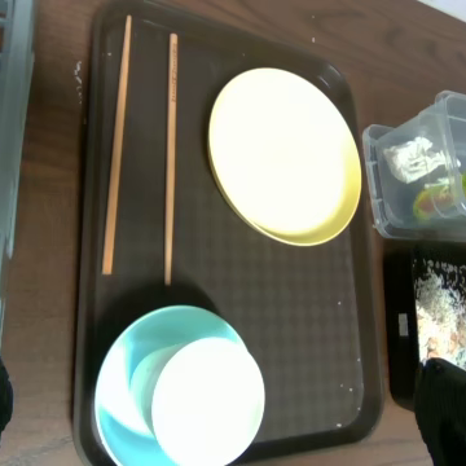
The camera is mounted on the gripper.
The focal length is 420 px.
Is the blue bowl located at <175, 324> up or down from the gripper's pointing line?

Down.

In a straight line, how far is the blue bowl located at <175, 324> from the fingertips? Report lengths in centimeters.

About 21.0 cm.

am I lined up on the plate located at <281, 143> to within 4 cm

No.

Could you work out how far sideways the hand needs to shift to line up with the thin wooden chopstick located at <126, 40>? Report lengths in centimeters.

Left by 7.5 cm.

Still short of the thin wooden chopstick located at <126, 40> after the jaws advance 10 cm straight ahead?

Yes.

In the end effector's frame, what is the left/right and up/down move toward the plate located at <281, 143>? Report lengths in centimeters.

Right by 7.5 cm, down by 3.6 cm.

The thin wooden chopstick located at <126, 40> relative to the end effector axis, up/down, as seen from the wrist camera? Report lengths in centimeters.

Up by 6.2 cm.

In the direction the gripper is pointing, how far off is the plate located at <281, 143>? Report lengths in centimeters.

About 36.5 cm.

